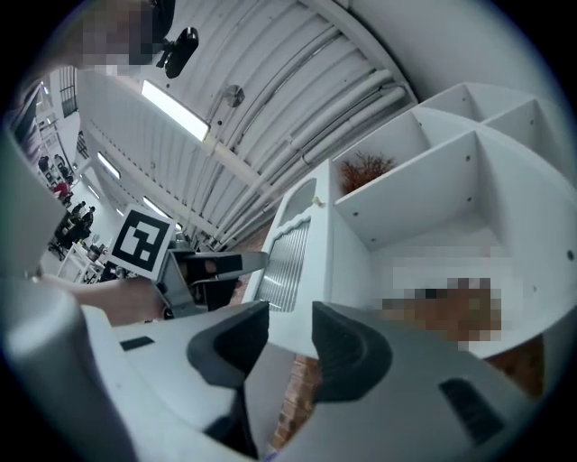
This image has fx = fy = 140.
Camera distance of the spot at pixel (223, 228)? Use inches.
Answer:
91.4
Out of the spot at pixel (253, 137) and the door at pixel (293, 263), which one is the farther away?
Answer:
spot at pixel (253, 137)
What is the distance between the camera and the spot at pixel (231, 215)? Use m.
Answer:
1.953
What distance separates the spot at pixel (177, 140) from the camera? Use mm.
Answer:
1515
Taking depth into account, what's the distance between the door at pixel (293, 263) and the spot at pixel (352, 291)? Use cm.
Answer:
14.2
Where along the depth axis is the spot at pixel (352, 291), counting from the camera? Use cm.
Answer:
25.1
